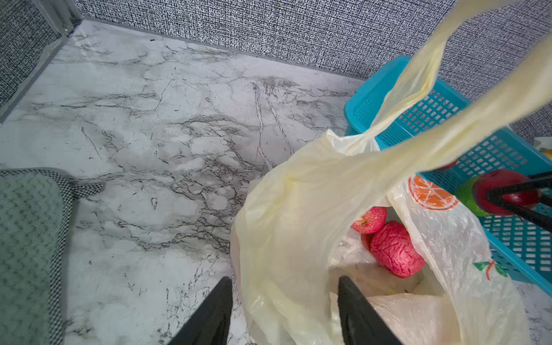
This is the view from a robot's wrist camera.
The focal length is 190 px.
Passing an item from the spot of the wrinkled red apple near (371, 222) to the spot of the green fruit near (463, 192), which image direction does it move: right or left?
Right.
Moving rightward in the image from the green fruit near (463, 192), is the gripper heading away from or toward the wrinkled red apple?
Away from.
